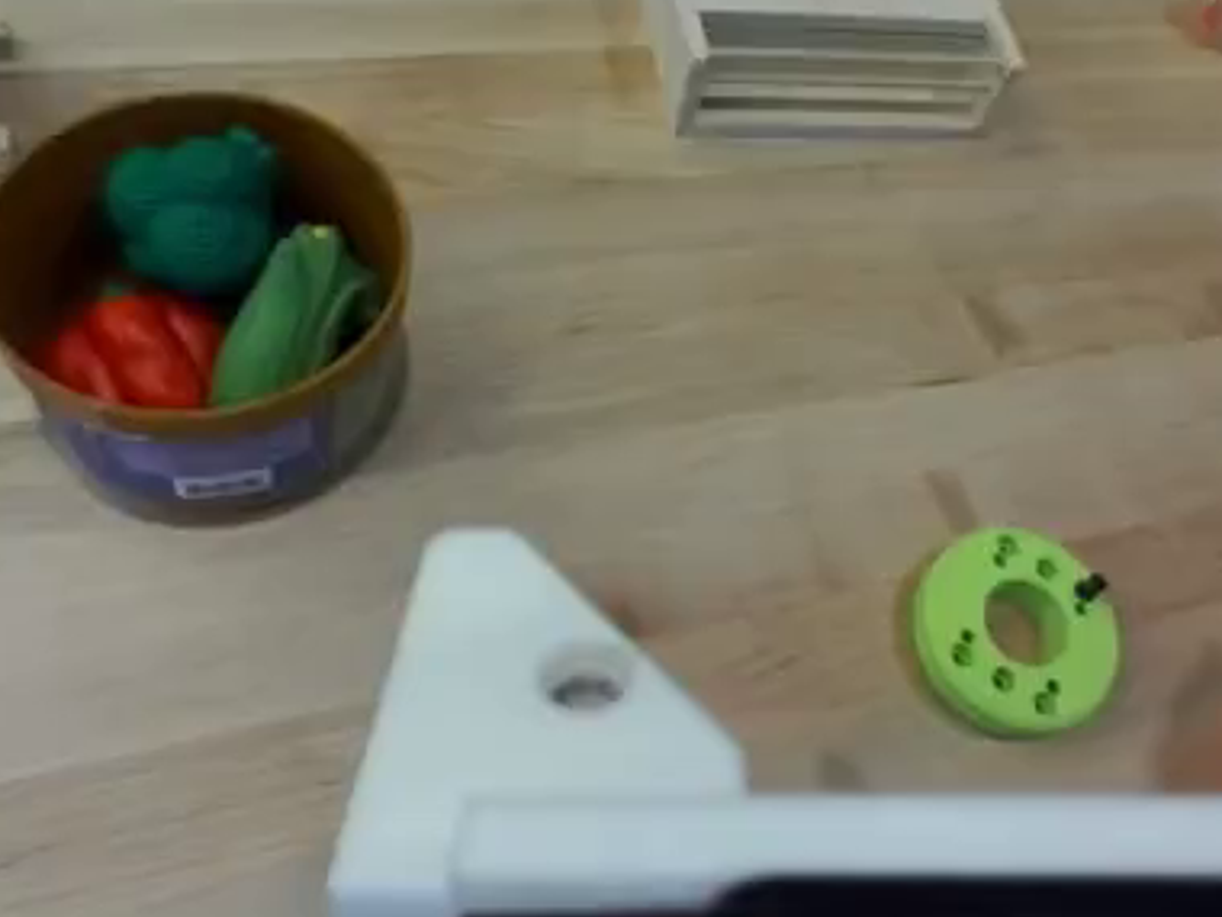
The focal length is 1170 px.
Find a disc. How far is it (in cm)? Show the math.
Location: (1021, 699)
Opposite edges: (911, 632), (1117, 632)
Size in the image = 1117 - 911 = 206 px
Real size: about 9.1 cm
Distance from the camera = focal length * real size / size in the image = 1170 * 9.1 / 206 = 51.7 cm
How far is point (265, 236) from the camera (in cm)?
41.4
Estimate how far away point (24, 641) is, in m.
0.410
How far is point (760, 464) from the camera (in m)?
0.520
